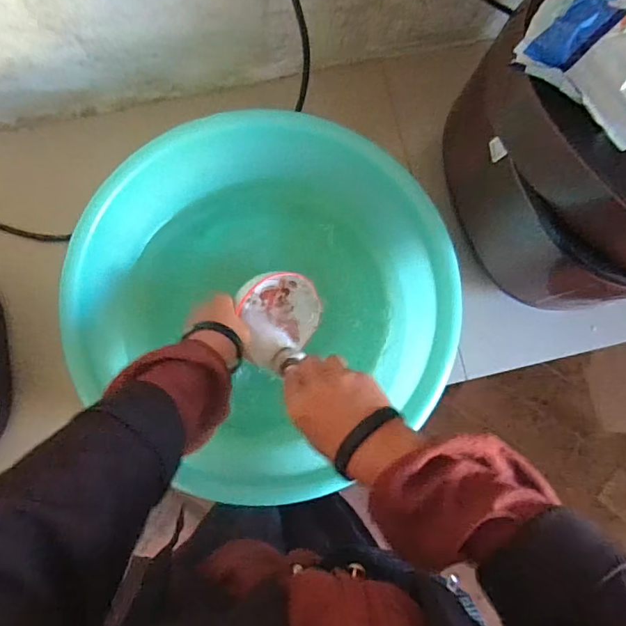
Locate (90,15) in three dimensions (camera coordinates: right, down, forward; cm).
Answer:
(-23.2, -30.9, 49.7)

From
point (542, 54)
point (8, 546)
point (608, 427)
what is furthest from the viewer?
point (608, 427)

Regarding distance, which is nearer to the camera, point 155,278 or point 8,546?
point 8,546

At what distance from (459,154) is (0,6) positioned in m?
0.493

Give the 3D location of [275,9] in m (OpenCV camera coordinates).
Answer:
(-0.043, -0.345, 0.549)

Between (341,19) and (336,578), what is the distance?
0.597 m

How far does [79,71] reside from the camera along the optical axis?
22.37 inches

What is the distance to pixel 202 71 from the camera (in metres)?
0.622

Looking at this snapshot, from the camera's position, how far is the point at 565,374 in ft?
4.223

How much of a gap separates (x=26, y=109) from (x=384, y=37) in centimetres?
47.1

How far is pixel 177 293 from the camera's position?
0.577 meters

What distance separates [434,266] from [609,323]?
0.976 ft

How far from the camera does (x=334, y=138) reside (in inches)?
19.99

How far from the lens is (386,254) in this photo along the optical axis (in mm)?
539

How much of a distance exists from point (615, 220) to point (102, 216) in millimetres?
466

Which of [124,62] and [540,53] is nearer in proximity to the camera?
[540,53]

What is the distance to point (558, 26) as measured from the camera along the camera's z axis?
0.325m

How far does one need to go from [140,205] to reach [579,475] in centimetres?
135.1

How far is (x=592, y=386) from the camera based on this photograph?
1260 millimetres

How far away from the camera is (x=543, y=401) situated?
4.253 ft

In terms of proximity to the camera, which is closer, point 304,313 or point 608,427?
point 304,313

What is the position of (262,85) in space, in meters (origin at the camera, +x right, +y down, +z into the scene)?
(-0.071, -0.317, 0.672)

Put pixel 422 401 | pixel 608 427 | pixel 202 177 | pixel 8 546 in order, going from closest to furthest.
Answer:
pixel 8 546, pixel 422 401, pixel 202 177, pixel 608 427
